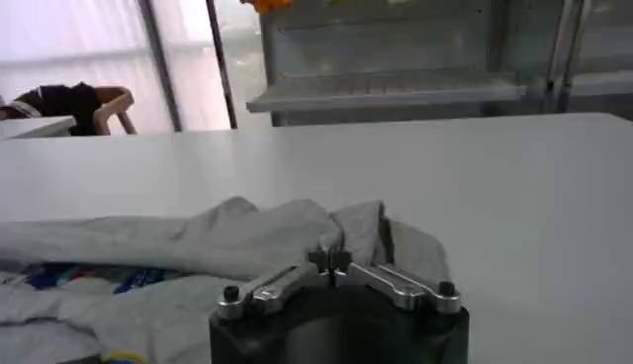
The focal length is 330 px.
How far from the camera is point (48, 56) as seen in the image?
1.88 meters

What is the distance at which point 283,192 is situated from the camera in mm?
366

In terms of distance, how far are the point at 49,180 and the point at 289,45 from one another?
1135mm

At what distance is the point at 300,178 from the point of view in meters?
0.40

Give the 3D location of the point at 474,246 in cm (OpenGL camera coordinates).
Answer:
(12.1, -4.6, -25.6)

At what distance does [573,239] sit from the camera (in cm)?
25.2

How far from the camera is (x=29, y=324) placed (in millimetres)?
216

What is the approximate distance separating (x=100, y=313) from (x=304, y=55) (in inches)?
53.52

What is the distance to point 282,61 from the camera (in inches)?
56.27

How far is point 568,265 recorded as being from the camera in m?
0.23

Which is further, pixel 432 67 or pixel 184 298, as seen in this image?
pixel 432 67

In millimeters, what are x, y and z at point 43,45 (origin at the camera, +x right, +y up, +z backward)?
(-1588, 814, -1857)

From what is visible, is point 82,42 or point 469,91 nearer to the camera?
point 469,91

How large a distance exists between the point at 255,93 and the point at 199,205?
1006 mm

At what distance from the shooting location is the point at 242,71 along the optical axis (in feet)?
4.08

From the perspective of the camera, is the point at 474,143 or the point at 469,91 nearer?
the point at 474,143

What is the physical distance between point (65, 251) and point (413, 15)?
1.36 meters

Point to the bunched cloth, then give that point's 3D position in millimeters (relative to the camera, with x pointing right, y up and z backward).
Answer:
[298,238], at (-18, -42, -271)
